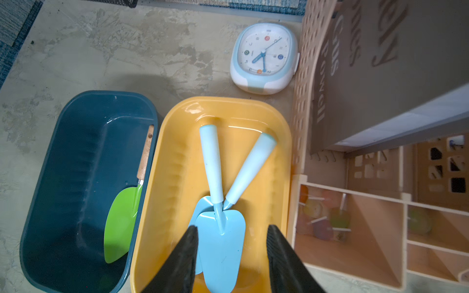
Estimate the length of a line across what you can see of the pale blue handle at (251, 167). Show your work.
Physical size ≈ 11.4 cm
Edges: (227, 209), (270, 135)
Size in the image = √((270 - 227)² + (209 - 135)²) = 86 px
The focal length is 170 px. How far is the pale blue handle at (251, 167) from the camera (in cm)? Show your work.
Distance = focal length · physical size / size in the image = 170 · 11.4 / 86 = 22.5 cm
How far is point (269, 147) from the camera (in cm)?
22.0
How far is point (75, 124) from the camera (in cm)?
26.5
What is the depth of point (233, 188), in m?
0.23
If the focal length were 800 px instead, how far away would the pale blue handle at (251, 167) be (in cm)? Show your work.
Distance = focal length · physical size / size in the image = 800 · 11.4 / 86 = 106.0 cm
